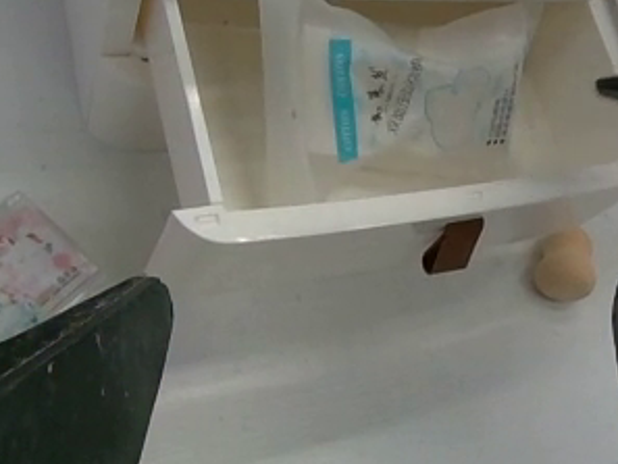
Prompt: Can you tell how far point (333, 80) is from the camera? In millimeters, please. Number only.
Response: 360

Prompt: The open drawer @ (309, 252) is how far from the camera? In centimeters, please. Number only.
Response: 36.1

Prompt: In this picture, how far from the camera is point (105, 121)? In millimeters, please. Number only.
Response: 467

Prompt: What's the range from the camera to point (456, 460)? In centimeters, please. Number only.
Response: 47.6

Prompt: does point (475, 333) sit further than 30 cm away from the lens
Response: Yes.

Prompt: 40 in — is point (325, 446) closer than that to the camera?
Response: Yes.

